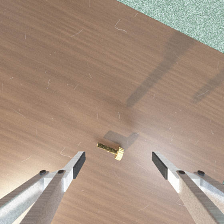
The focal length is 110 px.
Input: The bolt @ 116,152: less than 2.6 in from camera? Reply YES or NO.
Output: NO.
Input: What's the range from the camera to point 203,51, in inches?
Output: 6.6 in.
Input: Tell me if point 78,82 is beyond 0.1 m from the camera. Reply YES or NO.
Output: YES.
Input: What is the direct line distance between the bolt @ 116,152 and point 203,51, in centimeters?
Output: 20.5 cm.
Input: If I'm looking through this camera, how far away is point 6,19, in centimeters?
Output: 16.1 cm.
